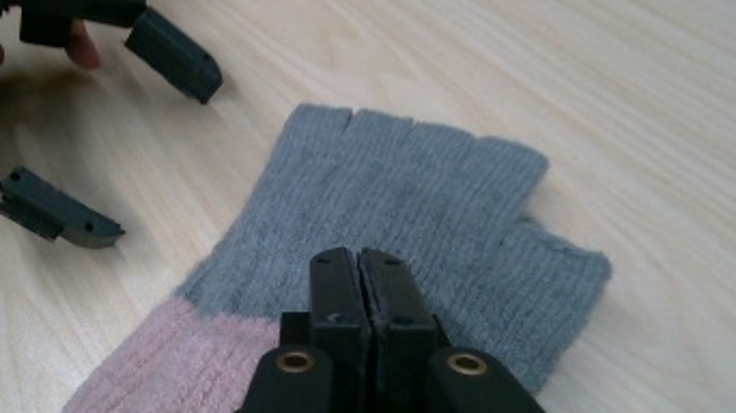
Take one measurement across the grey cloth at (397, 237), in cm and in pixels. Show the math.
Real size ≈ 11.4 cm
Opposite edges: (248, 203), (604, 285)
Size in the image = √((604 - 248)² + (285 - 203)²) = 365 px
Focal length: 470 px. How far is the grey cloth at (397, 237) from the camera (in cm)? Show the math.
Depth = focal length × real size / size in the image = 470 × 11.4 / 365 = 14.7 cm
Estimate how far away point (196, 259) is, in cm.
17.7
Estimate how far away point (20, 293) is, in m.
0.179
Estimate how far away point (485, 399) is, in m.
0.061
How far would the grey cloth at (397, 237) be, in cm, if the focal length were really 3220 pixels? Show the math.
Depth = focal length × real size / size in the image = 3220 × 11.4 / 365 = 100.6 cm
